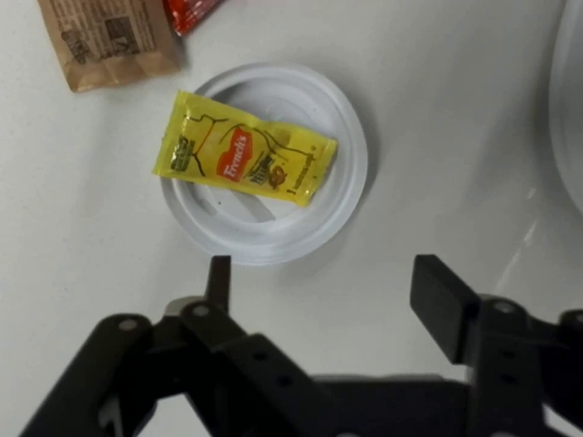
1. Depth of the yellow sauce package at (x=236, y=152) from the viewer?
19.6 centimeters
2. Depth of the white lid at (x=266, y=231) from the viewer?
22.2 centimeters
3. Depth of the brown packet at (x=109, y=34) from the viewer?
18.1 centimeters
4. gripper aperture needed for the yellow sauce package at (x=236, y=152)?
3.3 centimeters
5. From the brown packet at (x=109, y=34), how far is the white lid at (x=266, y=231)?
11.2 centimeters
